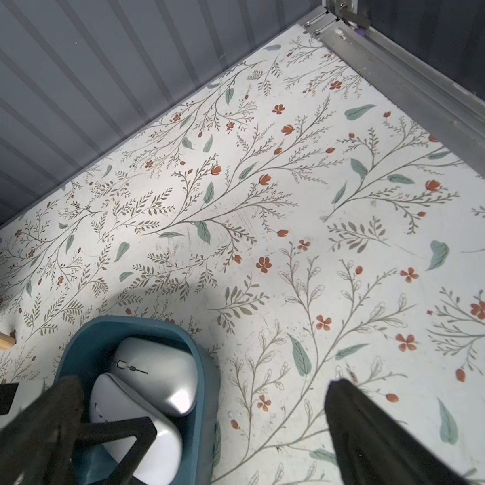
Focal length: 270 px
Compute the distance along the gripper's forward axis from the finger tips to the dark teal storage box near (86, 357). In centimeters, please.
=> 14.7 cm.
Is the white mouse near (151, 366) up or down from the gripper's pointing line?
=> Go down.
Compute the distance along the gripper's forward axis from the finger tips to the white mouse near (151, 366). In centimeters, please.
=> 13.1 cm.
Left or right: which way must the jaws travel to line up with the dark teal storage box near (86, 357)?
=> I'm going with left.
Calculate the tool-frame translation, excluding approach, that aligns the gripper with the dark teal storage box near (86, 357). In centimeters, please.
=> It's 13.2 cm left and 15.3 cm down.
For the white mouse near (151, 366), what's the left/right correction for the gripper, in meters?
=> Something like 0.057 m left.
